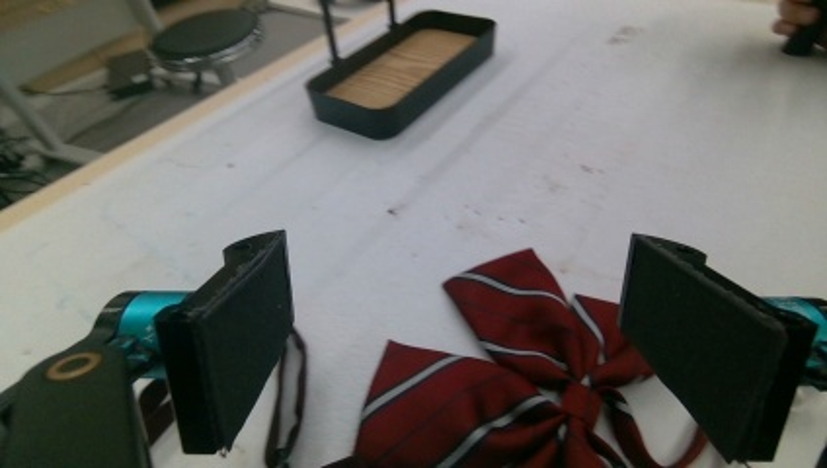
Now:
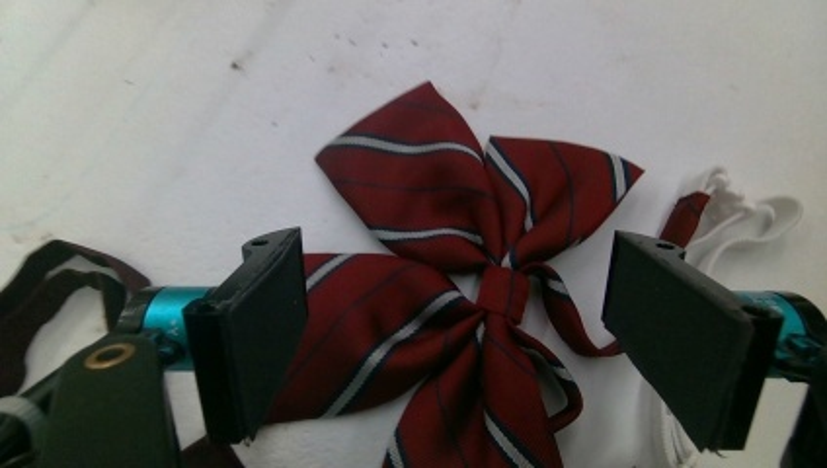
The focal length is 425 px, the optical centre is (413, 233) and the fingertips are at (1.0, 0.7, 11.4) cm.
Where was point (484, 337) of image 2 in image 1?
[565, 435]
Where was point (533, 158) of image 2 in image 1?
[606, 314]
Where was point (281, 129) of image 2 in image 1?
[419, 260]
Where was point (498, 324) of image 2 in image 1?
[577, 425]
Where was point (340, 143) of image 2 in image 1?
[464, 276]
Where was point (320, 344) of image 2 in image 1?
[433, 417]
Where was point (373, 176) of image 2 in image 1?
[486, 304]
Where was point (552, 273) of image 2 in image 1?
[621, 398]
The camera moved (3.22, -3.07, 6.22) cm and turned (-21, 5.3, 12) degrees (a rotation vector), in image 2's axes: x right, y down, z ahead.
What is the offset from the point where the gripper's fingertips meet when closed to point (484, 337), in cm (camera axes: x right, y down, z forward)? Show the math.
Match in image 1: (565, 435)
Lens distortion: small
Without the rotation = (565, 435) rotated by (21, -5.3, -12) degrees = (530, 237)
Parallax in y = 237 - 337 = -100 px
Pixels from centre = 237 - 233 = 4 px
Depth = (focal length * move down - pixels from centre * move ahead) / parallax = (425 * (-3.07) - 4 * 6.22) / (-100) = (-1304.75 - 24.88) / (-100) = -1329.63 / (-100) = 13.3 cm
Right of the camera = (x - centre x) * depth / focal length = (484 - 413) * 13.3 / 425 = 2.2 cm
Down from the camera = (y - centre y) * depth / focal length = (337 - 233) * 13.3 / 425 = 3.3 cm
Offset = (right, down, depth) - fingertips = (2.2, 3.3, 13.3) - (1.0, 0.7, 11.4) = (1.2, 2.6, 1.9) cm
Is that point where the fingertips would close? no
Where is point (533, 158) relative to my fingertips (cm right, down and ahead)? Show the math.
Match in image 1: (606, 314)
Lens distortion: small
Without the rotation = (606, 314) rotated by (21, -5.3, -12) degrees = (559, 120)
Parallax in y = 120 - 158 = -38 px
Pixels from centre = 120 - 233 = -113 px
Depth = (focal length * move down - pixels from centre * move ahead) / parallax = (425 * (-3.07) - (-113) * 6.22) / (-38) = (-1304.75 - (-702.86)) / (-38) = -601.89 / (-38) = 15.8 cm
Right of the camera = (x - centre x) * depth / focal length = (533 - 413) * 15.8 / 425 = 4.5 cm
Down from the camera = (y - centre y) * depth / focal length = (158 - 233) * 15.8 / 425 = -2.8 cm
Offset = (right, down, depth) - fingertips = (4.5, -2.8, 15.8) - (1.0, 0.7, 11.4) = (3.5, -3.5, 4.4) cm
Is that point where the fingertips would close? no
